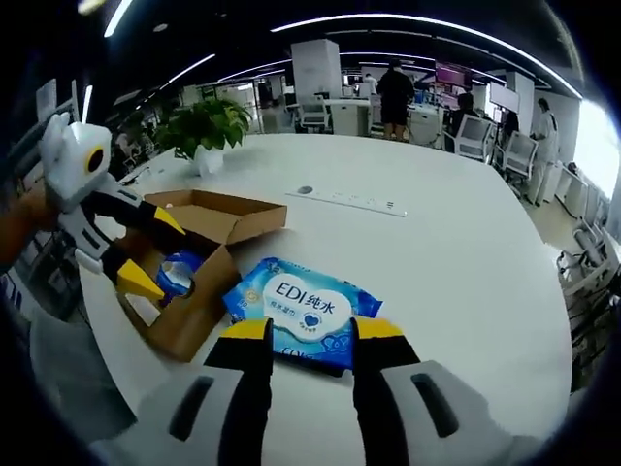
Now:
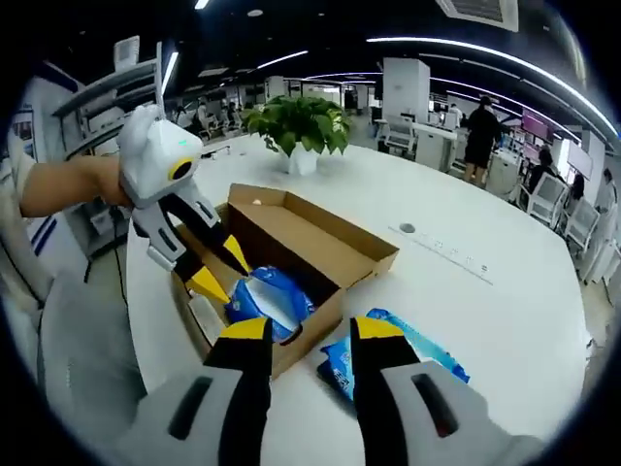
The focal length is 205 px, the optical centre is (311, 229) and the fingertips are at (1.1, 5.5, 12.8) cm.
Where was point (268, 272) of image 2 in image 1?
[179, 254]
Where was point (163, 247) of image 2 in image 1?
[87, 246]
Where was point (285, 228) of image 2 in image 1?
[191, 218]
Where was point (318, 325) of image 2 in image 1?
[209, 277]
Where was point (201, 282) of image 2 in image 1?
[130, 277]
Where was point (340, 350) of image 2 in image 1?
[236, 298]
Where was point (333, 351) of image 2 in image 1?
[228, 299]
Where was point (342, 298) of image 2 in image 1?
[232, 256]
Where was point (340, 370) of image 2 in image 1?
[238, 314]
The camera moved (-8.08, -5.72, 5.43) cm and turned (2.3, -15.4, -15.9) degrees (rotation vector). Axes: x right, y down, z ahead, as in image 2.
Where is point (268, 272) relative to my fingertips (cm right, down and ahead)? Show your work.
Match in image 1: (179, 254)
Lens distortion: too large to triangulate
Depth by eye: about 27.6 cm
Right of the camera: about -5.9 cm
Down from the camera: about 5.9 cm
From the fingertips = (right, down, depth) - fingertips = (-5.9, 5.9, 27.6) - (1.1, 5.5, 12.8) = (-7.0, 0.4, 14.8) cm
Would the fingertips close on that exact spot? no
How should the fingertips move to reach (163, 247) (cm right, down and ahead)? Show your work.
Match in image 1: (87, 246)
Lens distortion: too large to triangulate
Depth by eye: about 15.3 cm
Right of the camera: about -13.6 cm
Down from the camera: about 1.6 cm
From the fingertips = (right, down, depth) - fingertips = (-13.6, 1.6, 15.3) - (1.1, 5.5, 12.8) = (-14.7, -3.9, 2.5) cm
Would the fingertips close on that exact spot? no
